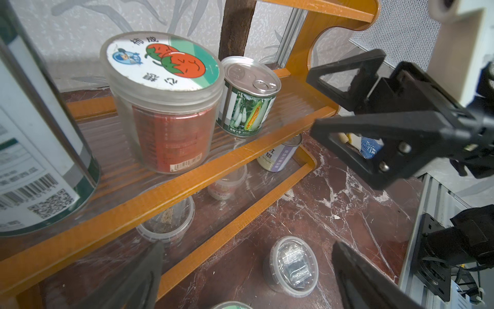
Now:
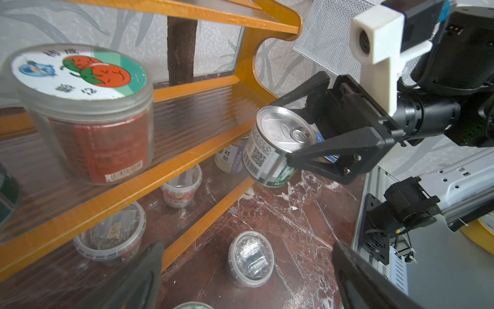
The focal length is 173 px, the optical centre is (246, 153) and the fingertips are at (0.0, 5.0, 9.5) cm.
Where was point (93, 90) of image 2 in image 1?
[174, 80]
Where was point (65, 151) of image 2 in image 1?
[140, 138]
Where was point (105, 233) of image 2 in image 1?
[159, 217]
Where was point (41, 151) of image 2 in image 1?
[115, 135]
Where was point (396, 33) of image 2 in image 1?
out of view
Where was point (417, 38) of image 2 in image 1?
out of view
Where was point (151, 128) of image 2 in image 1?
[214, 122]
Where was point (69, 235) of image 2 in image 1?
[140, 220]
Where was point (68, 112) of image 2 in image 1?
[151, 101]
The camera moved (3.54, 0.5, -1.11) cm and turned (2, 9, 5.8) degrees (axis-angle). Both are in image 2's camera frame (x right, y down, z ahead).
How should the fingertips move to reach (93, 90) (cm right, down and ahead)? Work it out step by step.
Same point in image 1: (174, 80)
Lens distortion: small
With the camera's turn undone = (174, 80) rotated by (-2, -9, -5.8) degrees = (133, 91)
Shift in x = 133 - 93 = 40 px
Pixels from centre = 133 - 246 = -113 px
Depth = (focal length · move right - pixels from centre · move ahead) / shift = (173 · 3.54 - (-113) · (-1.11)) / 40 = (612.42 - 125.43) / 40 = 486.99 / 40 = 12.2 cm
Right of the camera ≈ -10.8 cm
Down from the camera ≈ -4.2 cm
From the fingertips = (right, down, depth) - fingertips = (-10.8, -4.2, 12.2) - (0.0, 5.0, 9.5) = (-10.8, -9.2, 2.7) cm
Would the fingertips close on that exact spot? no
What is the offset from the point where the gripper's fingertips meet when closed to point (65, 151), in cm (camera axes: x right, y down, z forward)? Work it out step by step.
Same point in image 1: (140, 138)
Lens distortion: small
With the camera's turn undone = (140, 138) rotated by (-2, -9, -5.8) degrees = (98, 156)
Shift in x = 98 - 65 = 33 px
Pixels from centre = 98 - 246 = -148 px
Depth = (focal length · move right - pixels from centre · move ahead) / shift = (173 · 3.54 - (-148) · (-1.11)) / 33 = (612.42 - 164.28) / 33 = 448.14 / 33 = 13.6 cm
Right of the camera = (x - centre x) · depth / focal length = (65 - 246) · 13.6 / 173 = -14.2 cm
Down from the camera = (y - centre y) · depth / focal length = (151 - 153) · 13.6 / 173 = -0.2 cm
From the fingertips = (right, down, depth) - fingertips = (-14.2, -0.2, 13.6) - (0.0, 5.0, 9.5) = (-14.2, -5.2, 4.1) cm
Would the fingertips close on that exact spot? no
